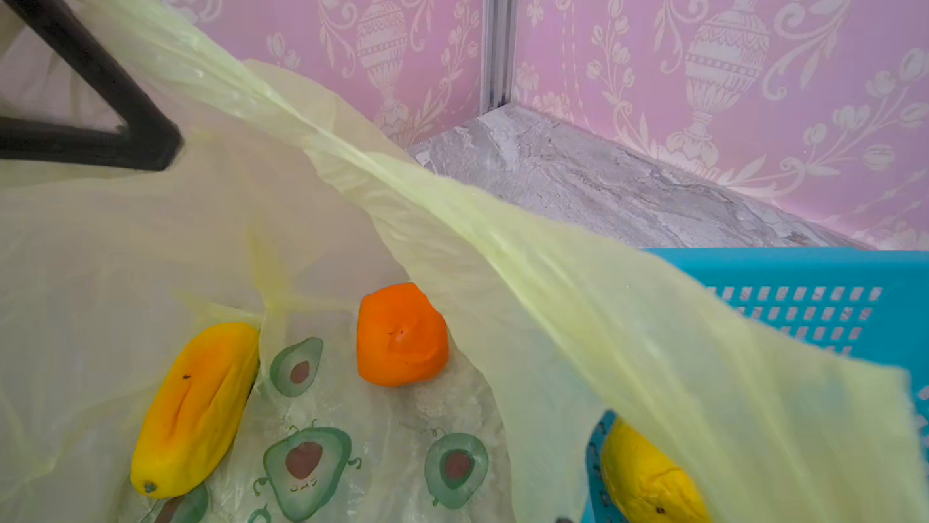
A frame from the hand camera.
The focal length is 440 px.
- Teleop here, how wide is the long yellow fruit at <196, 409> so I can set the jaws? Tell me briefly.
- Measured across, the long yellow fruit at <196, 409> comes to 5.7 cm.
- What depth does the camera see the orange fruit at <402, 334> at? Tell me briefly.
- The estimated depth of the orange fruit at <402, 334> from the camera is 30.8 cm.
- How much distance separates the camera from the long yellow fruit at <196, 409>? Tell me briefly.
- The long yellow fruit at <196, 409> appears at a camera distance of 29.6 cm.
